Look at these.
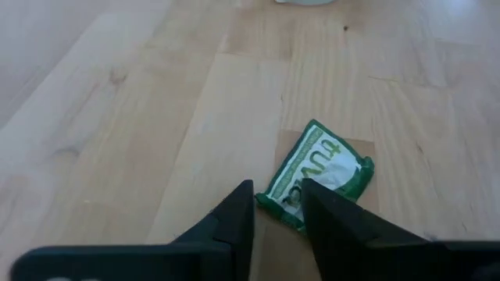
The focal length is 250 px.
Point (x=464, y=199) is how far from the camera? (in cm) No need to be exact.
8 cm

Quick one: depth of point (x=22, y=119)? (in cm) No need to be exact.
9 cm

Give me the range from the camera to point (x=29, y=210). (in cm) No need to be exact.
8 cm

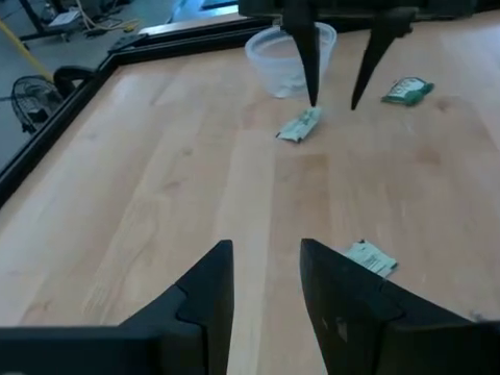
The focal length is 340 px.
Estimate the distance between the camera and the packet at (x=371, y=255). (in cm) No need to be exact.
24 cm

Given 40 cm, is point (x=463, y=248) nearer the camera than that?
yes

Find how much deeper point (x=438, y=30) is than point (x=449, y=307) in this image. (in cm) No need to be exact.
25 cm

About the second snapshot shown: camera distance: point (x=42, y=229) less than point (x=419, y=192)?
no

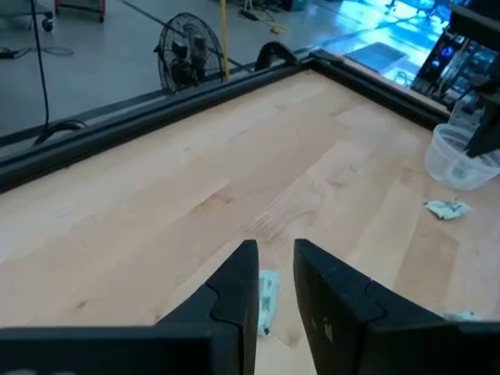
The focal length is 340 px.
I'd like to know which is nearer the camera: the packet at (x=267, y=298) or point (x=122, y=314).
point (x=122, y=314)

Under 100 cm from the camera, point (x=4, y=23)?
no

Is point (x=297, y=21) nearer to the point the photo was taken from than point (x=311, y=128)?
no

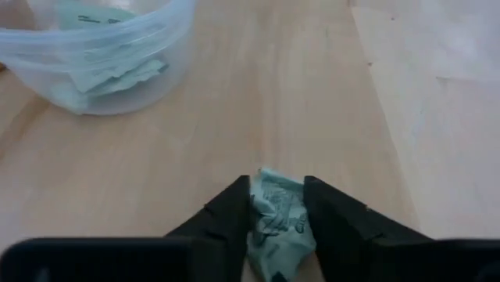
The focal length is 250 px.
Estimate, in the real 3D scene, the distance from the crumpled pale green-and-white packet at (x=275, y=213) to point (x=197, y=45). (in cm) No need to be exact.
12 cm

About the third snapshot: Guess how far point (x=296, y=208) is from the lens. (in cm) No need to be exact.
36 cm

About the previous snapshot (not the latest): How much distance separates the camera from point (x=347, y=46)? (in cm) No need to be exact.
406 cm

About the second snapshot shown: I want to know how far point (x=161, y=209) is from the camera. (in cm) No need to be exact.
31 cm

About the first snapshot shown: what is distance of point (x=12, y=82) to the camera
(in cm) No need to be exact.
10 cm

